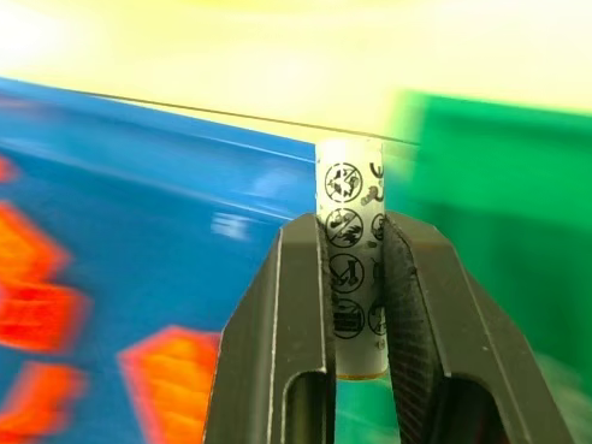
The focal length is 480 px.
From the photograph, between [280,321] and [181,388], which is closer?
[280,321]

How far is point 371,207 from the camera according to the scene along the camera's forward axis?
9.1 cm

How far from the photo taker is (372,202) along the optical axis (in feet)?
0.298

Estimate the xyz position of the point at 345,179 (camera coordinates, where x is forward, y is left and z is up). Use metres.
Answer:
(0.091, -0.010, 0.008)

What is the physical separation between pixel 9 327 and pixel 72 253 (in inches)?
1.65

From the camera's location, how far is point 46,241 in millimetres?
230

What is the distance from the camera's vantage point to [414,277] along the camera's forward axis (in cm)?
7.1

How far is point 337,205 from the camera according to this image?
0.297 ft

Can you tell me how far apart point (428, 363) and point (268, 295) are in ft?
0.076

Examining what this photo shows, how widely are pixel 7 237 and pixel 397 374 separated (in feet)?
0.739

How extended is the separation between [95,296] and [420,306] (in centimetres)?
18.3

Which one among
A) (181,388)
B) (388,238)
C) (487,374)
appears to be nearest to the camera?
(487,374)

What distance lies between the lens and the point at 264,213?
229mm

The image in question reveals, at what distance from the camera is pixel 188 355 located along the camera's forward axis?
19.3 centimetres

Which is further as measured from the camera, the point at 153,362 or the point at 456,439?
the point at 153,362

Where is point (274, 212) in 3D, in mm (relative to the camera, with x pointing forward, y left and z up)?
(228, 10, 5)

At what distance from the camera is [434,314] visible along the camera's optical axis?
64 millimetres

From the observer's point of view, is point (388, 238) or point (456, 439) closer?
point (456, 439)

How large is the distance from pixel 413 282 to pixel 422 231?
16mm

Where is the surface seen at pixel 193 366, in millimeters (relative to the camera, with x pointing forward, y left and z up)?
(189, 41, -57)

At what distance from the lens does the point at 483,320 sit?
0.064 meters

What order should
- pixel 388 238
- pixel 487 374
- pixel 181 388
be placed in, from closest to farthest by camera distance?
pixel 487 374 → pixel 388 238 → pixel 181 388
